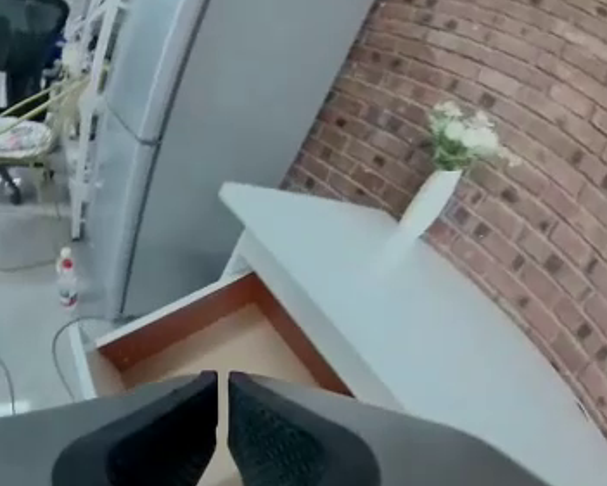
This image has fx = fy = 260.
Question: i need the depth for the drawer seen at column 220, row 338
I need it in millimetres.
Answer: 430 mm

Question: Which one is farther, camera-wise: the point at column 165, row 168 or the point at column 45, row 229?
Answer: the point at column 45, row 229

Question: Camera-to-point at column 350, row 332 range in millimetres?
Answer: 224 mm

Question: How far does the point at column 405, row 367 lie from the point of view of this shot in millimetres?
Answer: 226 mm

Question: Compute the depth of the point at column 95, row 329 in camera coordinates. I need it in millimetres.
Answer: 689 mm

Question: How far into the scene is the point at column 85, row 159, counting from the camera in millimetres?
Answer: 776 mm

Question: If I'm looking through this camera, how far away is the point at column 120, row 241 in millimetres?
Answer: 579 mm

